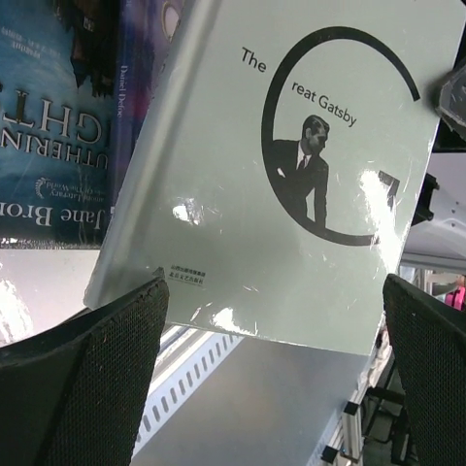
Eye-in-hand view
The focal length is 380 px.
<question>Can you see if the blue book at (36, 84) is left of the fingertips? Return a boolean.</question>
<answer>true</answer>
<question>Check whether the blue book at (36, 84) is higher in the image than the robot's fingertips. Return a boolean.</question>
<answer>true</answer>
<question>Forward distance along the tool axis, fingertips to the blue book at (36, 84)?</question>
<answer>10.8 centimetres</answer>
